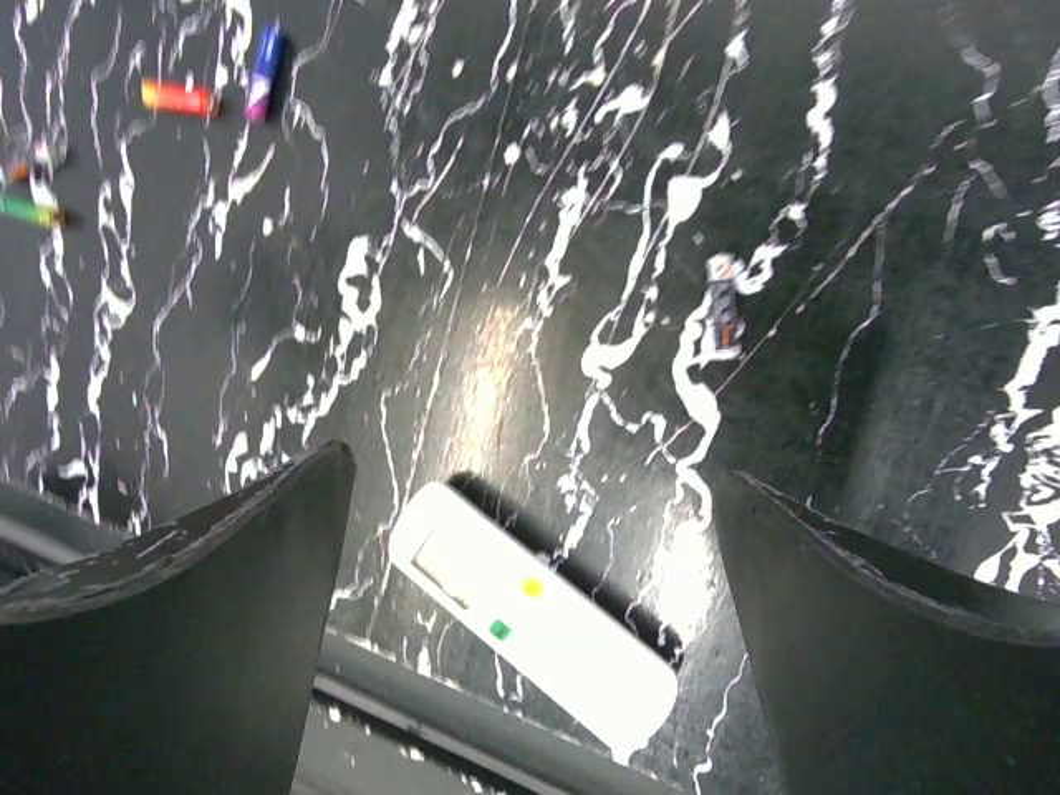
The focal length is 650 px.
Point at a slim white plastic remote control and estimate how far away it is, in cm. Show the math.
Location: (535, 620)
Opposite edges: (407, 506), (659, 725)
Apparent span = sqrt((659 - 407)**2 + (725 - 506)**2) = 334 px
Actual span ~ 14.8 cm
Distance = focal length * actual span / apparent span = 650 * 14.8 / 334 = 28.8 cm
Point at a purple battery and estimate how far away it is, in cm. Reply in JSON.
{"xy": [270, 45], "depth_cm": 31.7}
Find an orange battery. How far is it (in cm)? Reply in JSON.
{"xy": [174, 98], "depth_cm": 33.5}
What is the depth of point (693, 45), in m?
0.268
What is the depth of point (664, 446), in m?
0.285
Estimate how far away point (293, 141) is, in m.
0.327
